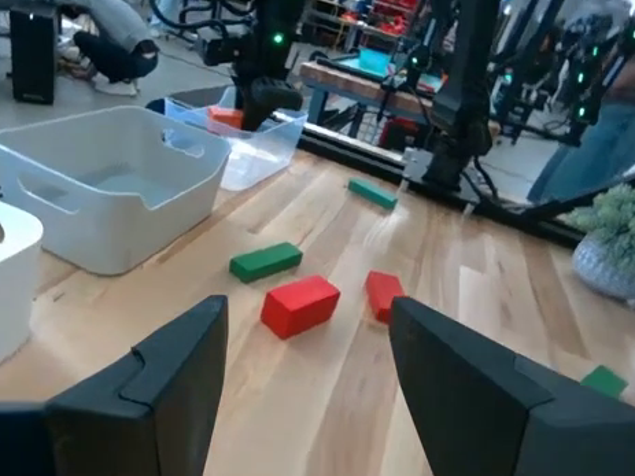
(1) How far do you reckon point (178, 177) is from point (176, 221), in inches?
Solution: approximately 4.4 inches
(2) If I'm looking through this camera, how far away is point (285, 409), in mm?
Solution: approximately 286 millimeters
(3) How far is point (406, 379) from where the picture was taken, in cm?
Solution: approximately 9.8 centimeters
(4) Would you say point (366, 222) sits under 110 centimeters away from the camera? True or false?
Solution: true
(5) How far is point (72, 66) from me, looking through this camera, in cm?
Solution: approximately 355.4 centimeters
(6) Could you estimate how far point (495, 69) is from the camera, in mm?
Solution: approximately 662 millimeters
